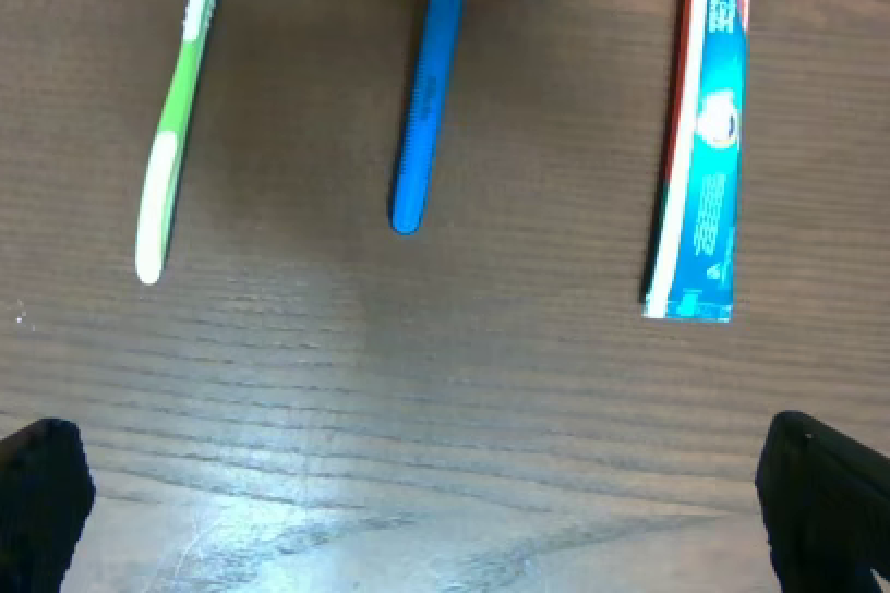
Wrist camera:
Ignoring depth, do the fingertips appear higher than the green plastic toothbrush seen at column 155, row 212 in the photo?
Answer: No.
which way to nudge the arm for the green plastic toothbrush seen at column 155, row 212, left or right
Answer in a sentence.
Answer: The lateral correction needed for the green plastic toothbrush seen at column 155, row 212 is to the left.
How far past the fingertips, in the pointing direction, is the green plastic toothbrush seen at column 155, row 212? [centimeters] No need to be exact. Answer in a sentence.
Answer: The fingertips would draw even with the green plastic toothbrush seen at column 155, row 212 after a forward move of 13 centimeters.
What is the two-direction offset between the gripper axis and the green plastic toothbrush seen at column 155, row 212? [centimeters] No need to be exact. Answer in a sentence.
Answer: The gripper should go 8 centimeters to the left and 3 centimeters down.
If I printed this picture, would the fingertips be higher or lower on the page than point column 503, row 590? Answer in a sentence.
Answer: In the picture, the fingertips appear higher than point column 503, row 590.
